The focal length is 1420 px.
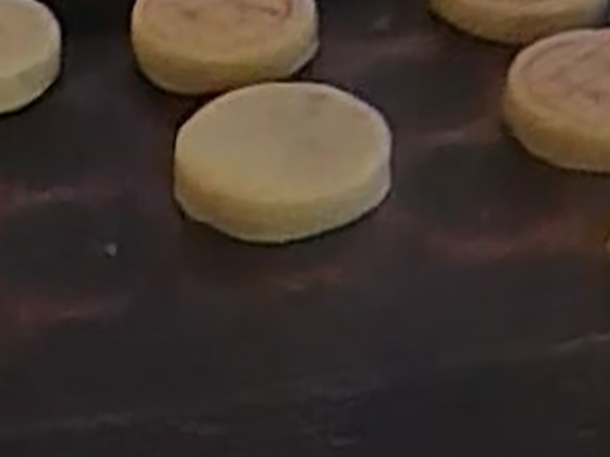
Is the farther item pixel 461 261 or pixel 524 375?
pixel 461 261

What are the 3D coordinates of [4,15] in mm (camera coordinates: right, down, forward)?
(-160, -114, 752)

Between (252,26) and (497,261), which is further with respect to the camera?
(252,26)

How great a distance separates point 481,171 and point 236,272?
13.6 centimetres

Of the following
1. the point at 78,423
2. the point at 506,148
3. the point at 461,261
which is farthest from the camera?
the point at 506,148

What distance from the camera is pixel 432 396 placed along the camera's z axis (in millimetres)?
524

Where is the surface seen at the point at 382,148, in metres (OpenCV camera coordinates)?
(0.035, -0.037, 0.654)

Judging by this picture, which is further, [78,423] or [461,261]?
[461,261]

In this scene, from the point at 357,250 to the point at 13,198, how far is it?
6.90 inches

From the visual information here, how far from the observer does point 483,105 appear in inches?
28.53

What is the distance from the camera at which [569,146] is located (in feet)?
2.26

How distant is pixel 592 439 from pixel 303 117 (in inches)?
8.10

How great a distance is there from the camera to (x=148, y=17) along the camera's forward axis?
763 millimetres

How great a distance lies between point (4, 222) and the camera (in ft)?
2.21

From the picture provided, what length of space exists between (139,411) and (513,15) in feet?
1.33

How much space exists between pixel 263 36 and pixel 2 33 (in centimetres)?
13.9

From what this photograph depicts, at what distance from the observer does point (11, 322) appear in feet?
2.00

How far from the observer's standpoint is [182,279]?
63.4cm

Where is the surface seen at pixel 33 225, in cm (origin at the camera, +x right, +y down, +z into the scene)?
(-13.0, -0.1, 67.2)

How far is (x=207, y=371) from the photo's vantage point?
528mm

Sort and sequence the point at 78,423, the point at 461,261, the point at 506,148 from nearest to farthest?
1. the point at 78,423
2. the point at 461,261
3. the point at 506,148

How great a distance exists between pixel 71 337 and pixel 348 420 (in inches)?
5.46

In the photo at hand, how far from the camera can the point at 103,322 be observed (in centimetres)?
60.9
